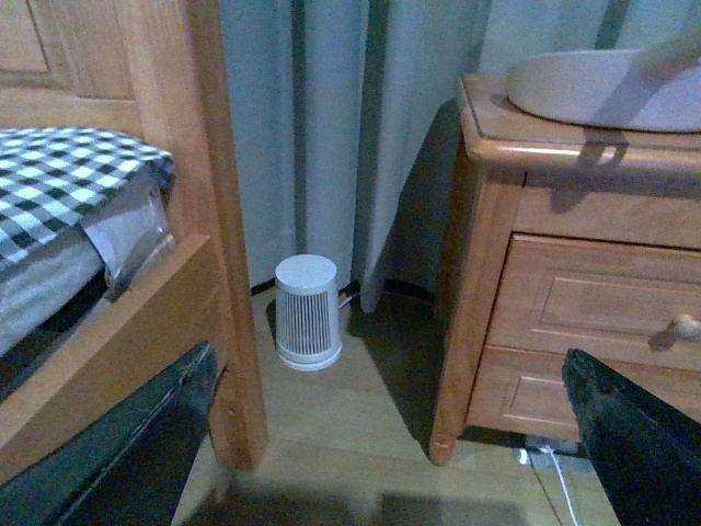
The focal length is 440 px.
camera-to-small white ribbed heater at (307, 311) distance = 31 in.
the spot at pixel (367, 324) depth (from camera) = 37 in.
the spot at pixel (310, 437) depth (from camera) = 27 in.
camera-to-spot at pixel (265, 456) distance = 26 in.
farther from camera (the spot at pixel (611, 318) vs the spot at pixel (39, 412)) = The spot at pixel (611, 318).
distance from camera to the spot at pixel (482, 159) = 15 in.
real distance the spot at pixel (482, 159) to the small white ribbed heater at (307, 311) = 19 in.
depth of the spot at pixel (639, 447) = 3 in.
